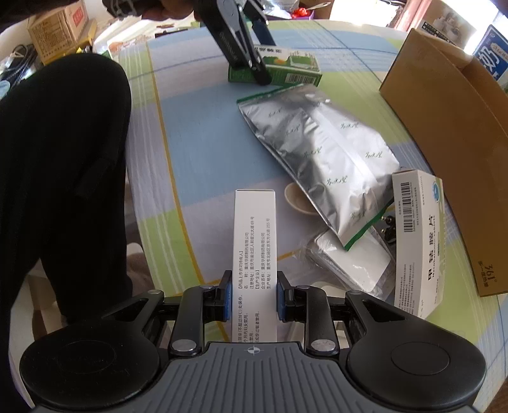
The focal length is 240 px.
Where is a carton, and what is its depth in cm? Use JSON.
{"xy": [418, 197], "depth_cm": 13.7}
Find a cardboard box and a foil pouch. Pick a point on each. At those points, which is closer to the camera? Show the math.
Cardboard box: at (254, 250), depth ≈ 12.6 cm
Foil pouch: at (339, 161), depth ≈ 16.3 cm
Compare the depths: 12.6 < 16.3
Closer: cardboard box
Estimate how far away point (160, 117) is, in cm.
22.8
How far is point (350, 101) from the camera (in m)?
0.25
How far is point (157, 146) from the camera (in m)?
0.22
